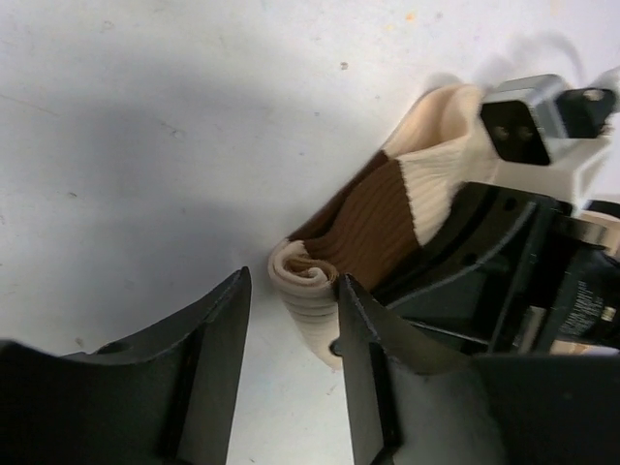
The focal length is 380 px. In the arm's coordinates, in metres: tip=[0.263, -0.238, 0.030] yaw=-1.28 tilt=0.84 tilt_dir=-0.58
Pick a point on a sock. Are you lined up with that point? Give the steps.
Sock: pixel (392, 207)
Where the gripper would land if it went straight down: (285, 275)
Offset right in the picture: about 0.075 m
Offset up in the picture: about 0.012 m
Picture right, in the arm's axes = (cos(yaw), sin(yaw)) = (cos(-1.28), sin(-1.28)) = (0.287, -0.958)
Picture up, in the arm's axes = (-sin(yaw), cos(yaw)) = (0.958, 0.287)
Move = offset right * picture right + offset up * picture up = 0.075 * (0.287, -0.958) + 0.012 * (0.958, 0.287) = (0.033, -0.068) m
Goal = tip + move = (0.263, -0.238) + (0.033, -0.068) = (0.296, -0.306) m
Length of the move = sqrt(0.033^2 + (-0.068)^2) = 0.076 m
Lined up (within 0.02 m)? 0.076 >= 0.02, so no
